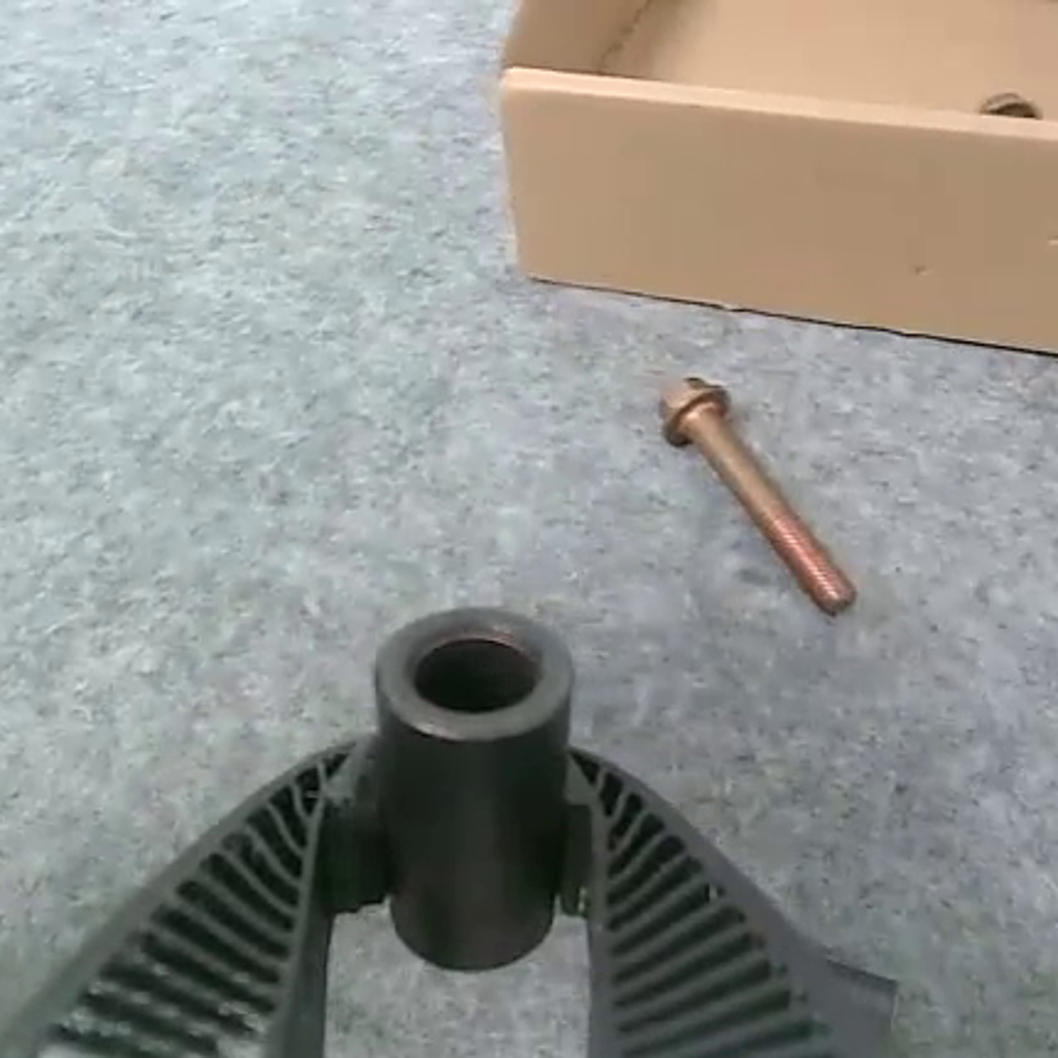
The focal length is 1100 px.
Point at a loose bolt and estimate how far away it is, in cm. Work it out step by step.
Position in the image: (757, 492)
Opposite edges: (673, 389), (852, 587)
Size in the image = √((852 − 673)² + (587 − 389)²) = 267 px
Real size ≈ 7.1 cm
Distance from the camera = focal length × real size / size in the image = 1100 × 7.1 / 267 = 29.3 cm
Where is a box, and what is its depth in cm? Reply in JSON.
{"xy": [870, 207], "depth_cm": 28.9}
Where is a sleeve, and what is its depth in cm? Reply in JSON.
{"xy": [470, 786], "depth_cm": 10.7}
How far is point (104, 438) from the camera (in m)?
0.324
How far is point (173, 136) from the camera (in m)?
0.403
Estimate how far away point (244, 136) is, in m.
0.400
